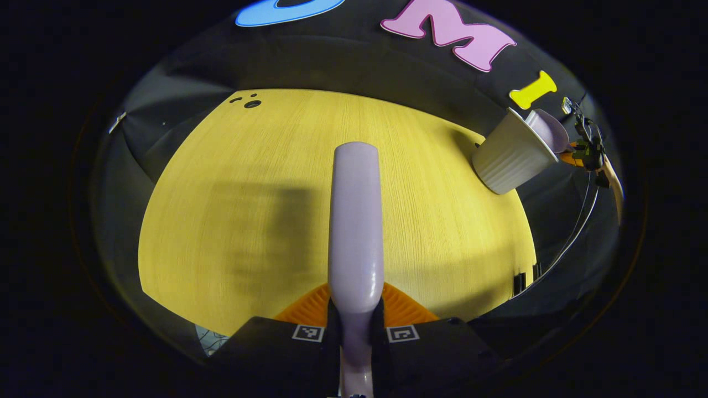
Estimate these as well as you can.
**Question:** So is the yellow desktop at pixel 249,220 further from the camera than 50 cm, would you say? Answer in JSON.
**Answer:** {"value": false}

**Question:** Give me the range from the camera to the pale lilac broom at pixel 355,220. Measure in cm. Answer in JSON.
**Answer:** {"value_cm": 12.0}

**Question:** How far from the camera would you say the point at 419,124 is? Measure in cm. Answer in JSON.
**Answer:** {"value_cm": 46.6}

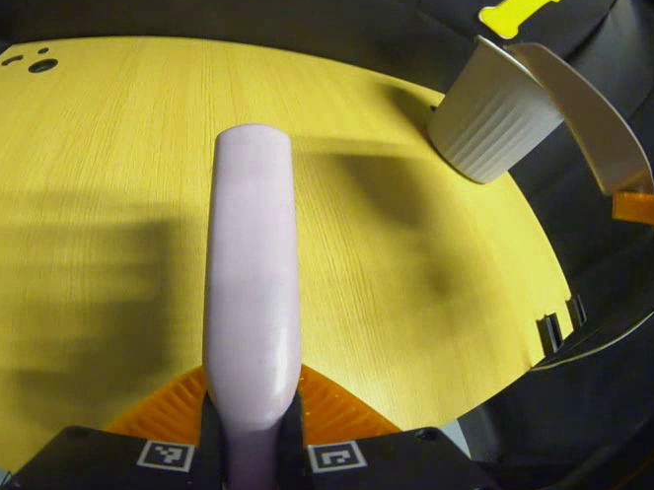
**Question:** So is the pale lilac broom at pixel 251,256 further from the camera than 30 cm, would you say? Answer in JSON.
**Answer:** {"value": false}

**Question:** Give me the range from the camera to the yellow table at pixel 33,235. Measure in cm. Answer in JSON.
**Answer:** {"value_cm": 18.6}

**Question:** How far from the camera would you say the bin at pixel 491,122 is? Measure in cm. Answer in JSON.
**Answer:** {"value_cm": 40.7}

